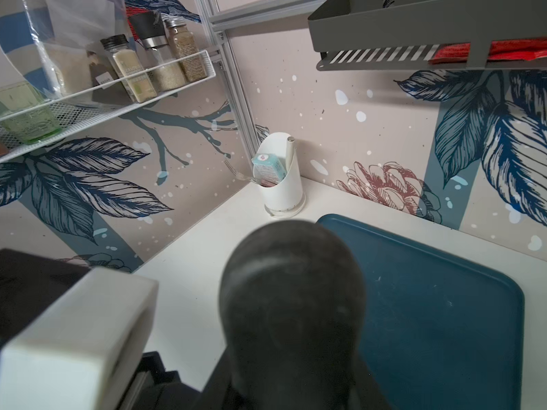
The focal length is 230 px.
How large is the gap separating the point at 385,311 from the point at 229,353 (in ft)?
1.304

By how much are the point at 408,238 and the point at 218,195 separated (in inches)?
23.20

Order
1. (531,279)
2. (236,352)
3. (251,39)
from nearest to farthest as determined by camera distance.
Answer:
(236,352)
(531,279)
(251,39)

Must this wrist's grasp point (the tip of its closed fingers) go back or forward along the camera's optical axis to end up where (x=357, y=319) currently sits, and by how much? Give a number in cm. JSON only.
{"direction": "back", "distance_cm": 3.6}

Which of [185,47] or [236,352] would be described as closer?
[236,352]

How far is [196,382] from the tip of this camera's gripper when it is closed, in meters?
0.389

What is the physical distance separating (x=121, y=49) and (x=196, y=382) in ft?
1.833

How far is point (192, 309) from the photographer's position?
0.490 metres

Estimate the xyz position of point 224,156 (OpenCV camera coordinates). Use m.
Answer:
(-0.158, -0.151, 0.779)

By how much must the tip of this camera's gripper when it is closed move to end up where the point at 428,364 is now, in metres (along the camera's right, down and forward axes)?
(0.214, 0.163, 0.220)

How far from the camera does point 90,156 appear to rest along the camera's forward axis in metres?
0.553

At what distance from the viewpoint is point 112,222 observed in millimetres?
624

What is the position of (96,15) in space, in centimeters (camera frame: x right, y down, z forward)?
(-30.7, -31.0, 42.6)

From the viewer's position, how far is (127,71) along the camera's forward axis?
0.453 m

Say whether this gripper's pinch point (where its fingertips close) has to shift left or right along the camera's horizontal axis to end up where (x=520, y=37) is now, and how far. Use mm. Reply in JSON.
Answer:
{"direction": "right", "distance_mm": 194}

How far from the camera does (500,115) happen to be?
335 mm

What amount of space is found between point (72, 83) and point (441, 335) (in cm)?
70.8

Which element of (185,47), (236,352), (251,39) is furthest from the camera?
(251,39)

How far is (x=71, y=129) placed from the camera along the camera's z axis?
17.21 inches

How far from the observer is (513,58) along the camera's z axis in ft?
0.615

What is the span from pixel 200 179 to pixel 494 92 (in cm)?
71.0

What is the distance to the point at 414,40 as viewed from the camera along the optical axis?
222 mm

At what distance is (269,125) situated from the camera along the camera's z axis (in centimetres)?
72.5

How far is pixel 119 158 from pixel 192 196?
21.2cm

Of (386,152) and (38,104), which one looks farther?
(386,152)

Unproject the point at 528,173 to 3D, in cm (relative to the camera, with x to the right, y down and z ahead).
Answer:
(42.1, -4.9, 34.7)
